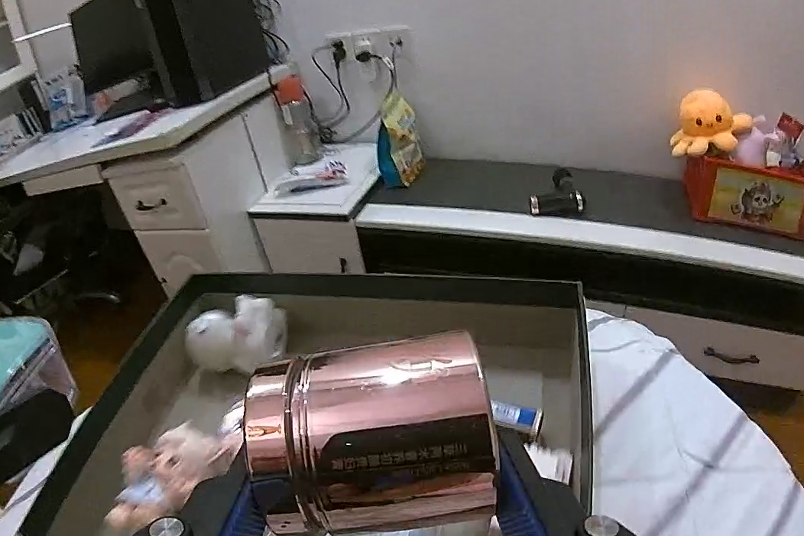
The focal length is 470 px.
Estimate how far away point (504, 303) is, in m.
0.280
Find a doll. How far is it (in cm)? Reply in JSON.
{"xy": [153, 470], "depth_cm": 22.7}
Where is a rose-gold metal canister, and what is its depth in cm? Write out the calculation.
Position in the image: (374, 431)
Edge pixels: (245, 459), (493, 420)
Apparent size = √((493 − 245)² + (459 − 420)²) = 251 px
Actual size ≈ 5.0 cm
Distance = focal length × actual size ÷ apparent size = 470 × 5.0 ÷ 251 = 9.4 cm
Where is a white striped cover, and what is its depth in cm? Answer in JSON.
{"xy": [695, 485], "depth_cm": 20.1}
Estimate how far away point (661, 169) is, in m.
1.029
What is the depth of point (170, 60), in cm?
96.8
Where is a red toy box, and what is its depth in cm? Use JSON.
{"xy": [749, 195], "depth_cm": 78.3}
